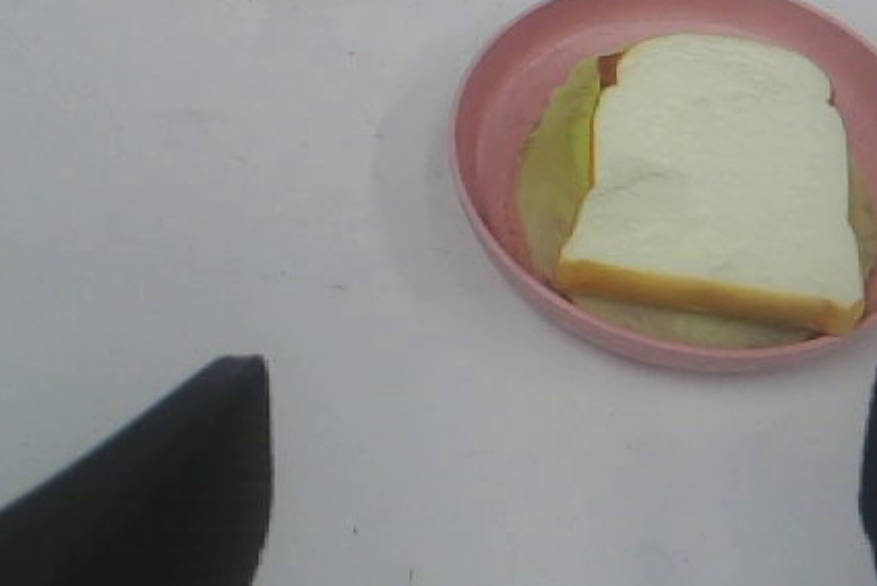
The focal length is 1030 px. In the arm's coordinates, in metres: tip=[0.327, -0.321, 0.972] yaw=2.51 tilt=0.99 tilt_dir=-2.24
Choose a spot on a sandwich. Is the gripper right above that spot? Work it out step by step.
Sandwich: pixel (718, 181)
Where the gripper would land: below the picture
Offset right in the picture ≈ 0.073 m
Offset up in the picture ≈ 0.178 m
Picture right, in the arm's axes = (cos(yaw), sin(yaw)) = (cos(2.51), sin(2.51)) = (-0.807, 0.590)
Picture up, in the arm's axes = (-sin(yaw), cos(yaw)) = (-0.590, -0.807)
Move = offset right × picture right + offset up × picture up = 0.073 × (-0.807, 0.590) + 0.178 × (-0.590, -0.807) = (-0.164, -0.101) m
Goal = tip + move = (0.327, -0.321) + (-0.164, -0.101) = (0.163, -0.422) m
Distance to move = √((-0.164)² + (-0.101)²) = 0.193 m
Lined up (within 0.02 m)? 0.193 ≥ 0.02, so no
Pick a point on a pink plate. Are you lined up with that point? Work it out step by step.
Pink plate: pixel (501, 98)
Where the gripper would land: below the picture
Offset right in the picture ≈ -0.011 m
Offset up in the picture ≈ 0.250 m
Picture right, in the arm's axes = (cos(yaw), sin(yaw)) = (cos(2.51), sin(2.51)) = (-0.807, 0.590)
Picture up, in the arm's axes = (-sin(yaw), cos(yaw)) = (-0.590, -0.807)
Move = offset right × picture right + offset up × picture up = -0.011 × (-0.807, 0.590) + 0.250 × (-0.590, -0.807) = (-0.139, -0.208) m
Goal = tip + move = (0.327, -0.321) + (-0.139, -0.208) = (0.188, -0.529) m
Distance to move = √((-0.139)² + (-0.208)²) = 0.250 m
Lined up (within 0.02 m)? 0.250 ≥ 0.02, so no
